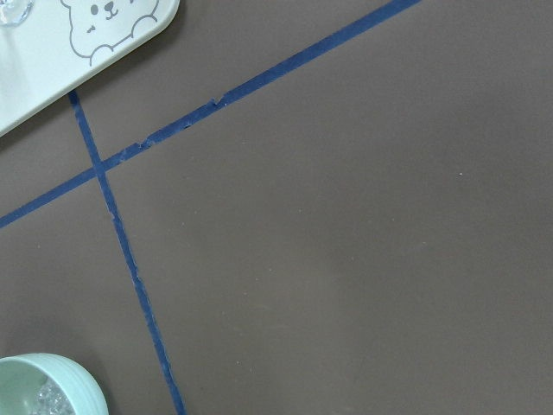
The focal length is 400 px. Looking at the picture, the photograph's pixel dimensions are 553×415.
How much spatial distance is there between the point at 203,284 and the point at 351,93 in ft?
0.64

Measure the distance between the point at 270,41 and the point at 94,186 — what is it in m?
0.21

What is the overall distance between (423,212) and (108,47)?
303mm

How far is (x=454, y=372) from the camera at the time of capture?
276 mm

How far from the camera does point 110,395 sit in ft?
1.22

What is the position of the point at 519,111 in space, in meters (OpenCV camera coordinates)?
(0.157, -0.061, 0.258)

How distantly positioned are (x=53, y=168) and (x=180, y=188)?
144 millimetres

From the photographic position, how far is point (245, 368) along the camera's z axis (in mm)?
327

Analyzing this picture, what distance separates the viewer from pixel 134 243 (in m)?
0.36

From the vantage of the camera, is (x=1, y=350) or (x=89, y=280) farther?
(x=1, y=350)

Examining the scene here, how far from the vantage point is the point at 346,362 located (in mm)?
300

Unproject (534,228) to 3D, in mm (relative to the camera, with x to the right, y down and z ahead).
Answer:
(166, 15, 258)

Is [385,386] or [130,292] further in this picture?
[130,292]

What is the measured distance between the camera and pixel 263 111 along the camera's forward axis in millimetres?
315

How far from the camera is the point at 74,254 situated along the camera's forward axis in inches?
15.04

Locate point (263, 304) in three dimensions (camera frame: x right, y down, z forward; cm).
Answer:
(-1.2, 7.9, 32.0)

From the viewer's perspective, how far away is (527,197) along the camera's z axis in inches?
10.18

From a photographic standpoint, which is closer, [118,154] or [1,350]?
[118,154]

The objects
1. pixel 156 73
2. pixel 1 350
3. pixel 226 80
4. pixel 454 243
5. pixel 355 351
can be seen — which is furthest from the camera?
pixel 1 350

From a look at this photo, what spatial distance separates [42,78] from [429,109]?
354 mm

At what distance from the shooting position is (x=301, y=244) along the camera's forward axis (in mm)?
309

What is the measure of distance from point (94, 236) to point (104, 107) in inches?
4.70

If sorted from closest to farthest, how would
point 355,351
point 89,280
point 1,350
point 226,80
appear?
point 355,351 → point 226,80 → point 89,280 → point 1,350
